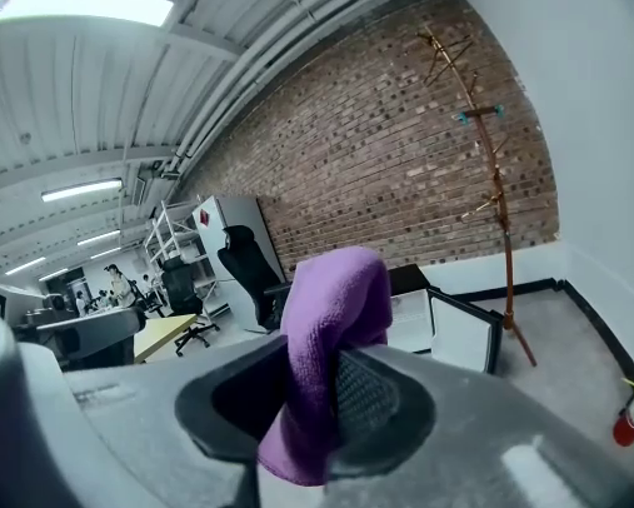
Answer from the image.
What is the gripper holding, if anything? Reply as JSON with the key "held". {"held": "purple cloth"}
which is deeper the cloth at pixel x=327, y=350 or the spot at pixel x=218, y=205 The spot at pixel x=218, y=205
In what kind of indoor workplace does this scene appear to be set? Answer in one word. Office
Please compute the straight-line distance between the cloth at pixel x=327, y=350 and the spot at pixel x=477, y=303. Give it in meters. ~1.72 meters
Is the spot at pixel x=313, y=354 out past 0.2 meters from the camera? No
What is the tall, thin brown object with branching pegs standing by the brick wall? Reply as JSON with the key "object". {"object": "coat rack"}
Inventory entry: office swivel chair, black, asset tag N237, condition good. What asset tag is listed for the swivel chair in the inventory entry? The asset tag listed for the swivel chair is N237.
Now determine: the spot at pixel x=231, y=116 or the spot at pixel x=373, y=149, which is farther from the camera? The spot at pixel x=231, y=116
